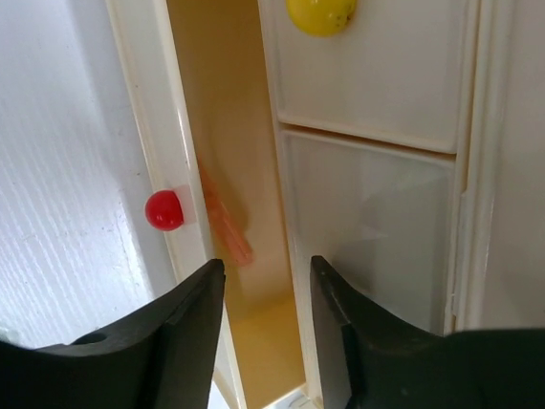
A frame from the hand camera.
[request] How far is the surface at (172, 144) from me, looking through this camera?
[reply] 145 mm.
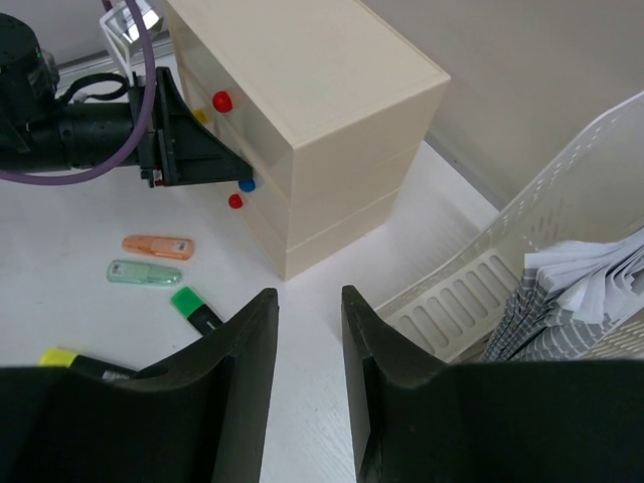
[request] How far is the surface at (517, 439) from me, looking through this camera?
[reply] 30 mm.
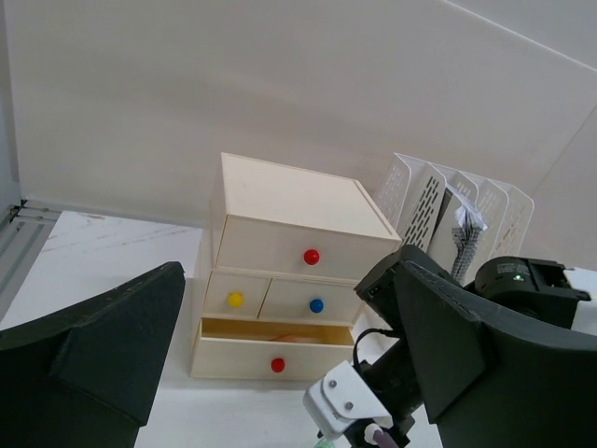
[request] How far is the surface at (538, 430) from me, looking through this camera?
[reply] 63 mm.
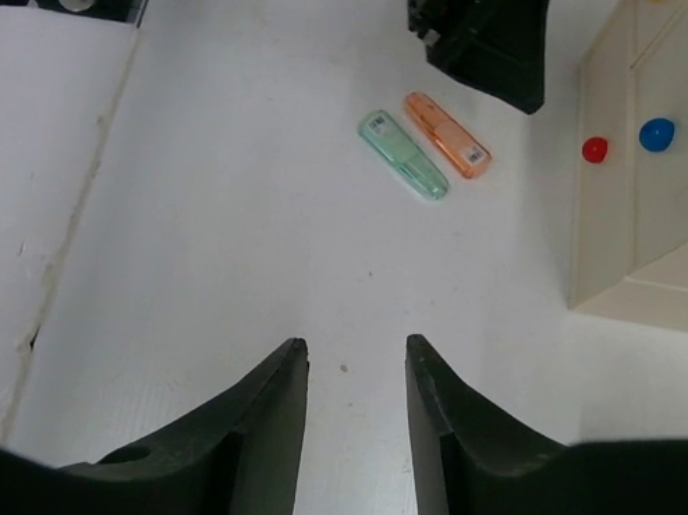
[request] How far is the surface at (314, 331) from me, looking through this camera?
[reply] 382 mm.
